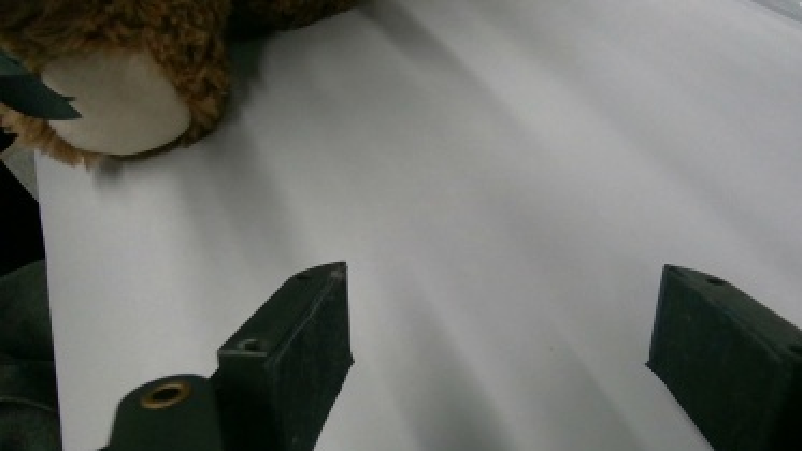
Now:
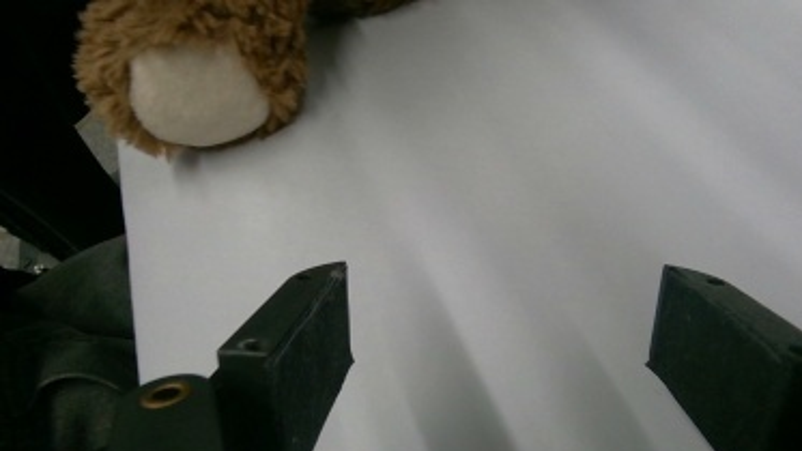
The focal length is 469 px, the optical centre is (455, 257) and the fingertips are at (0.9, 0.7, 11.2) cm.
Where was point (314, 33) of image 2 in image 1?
[236, 46]
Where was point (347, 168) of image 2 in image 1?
[290, 173]
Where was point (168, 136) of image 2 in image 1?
[86, 144]
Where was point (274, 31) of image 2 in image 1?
[189, 39]
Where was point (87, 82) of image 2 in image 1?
out of view
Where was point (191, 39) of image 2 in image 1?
[102, 47]
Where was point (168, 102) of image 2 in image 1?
[83, 110]
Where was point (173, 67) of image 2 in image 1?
[85, 75]
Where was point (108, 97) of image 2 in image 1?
[18, 106]
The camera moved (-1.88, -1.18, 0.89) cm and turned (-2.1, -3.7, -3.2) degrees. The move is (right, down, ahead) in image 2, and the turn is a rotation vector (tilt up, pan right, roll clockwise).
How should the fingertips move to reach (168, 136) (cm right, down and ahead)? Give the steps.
Match in image 1: (86, 144)
Lens distortion: small
Corrected for the turn = (86, 144) rotated by (2.1, 3.7, 3.2) degrees = (136, 112)
Shift in x = 136 - 168 = -32 px
Pixels from centre = 136 - 455 = -319 px
Depth = (focal length * move right - pixels from centre * move ahead) / shift = (469 * (-1.88) - (-319) * 0.89) / (-32) = (-881.72 - (-283.91)) / (-32) = -597.81 / (-32) = 18.7 cm
Right of the camera ≈ -11.6 cm
Down from the camera ≈ -4.9 cm
Offset = (right, down, depth) - fingertips = (-11.6, -4.9, 18.7) - (0.9, 0.7, 11.2) = (-12.5, -5.6, 7.5) cm
Between the fingers? no
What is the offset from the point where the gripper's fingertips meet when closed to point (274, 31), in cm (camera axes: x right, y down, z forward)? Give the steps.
Match in image 1: (189, 39)
Lens distortion: small
Corrected for the turn = (189, 39) rotated by (2.1, 3.7, 3.2) degrees = (236, 12)
Shift in x = 236 - 274 = -38 px
Pixels from centre = 236 - 455 = -219 px
Depth = (focal length * move right - pixels from centre * move ahead) / shift = (469 * (-1.88) - (-219) * 0.89) / (-38) = (-881.72 - (-194.91)) / (-38) = -686.81 / (-38) = 18.1 cm
Right of the camera = (x - centre x) * depth / focal length = (274 - 455) * 18.1 / 469 = -7.0 cm
Down from the camera = (y - centre y) * depth / focal length = (31 - 257) * 18.1 / 469 = -8.7 cm
Offset = (right, down, depth) - fingertips = (-7.0, -8.7, 18.1) - (0.9, 0.7, 11.2) = (-7.9, -9.4, 6.9) cm
Between the fingers? no
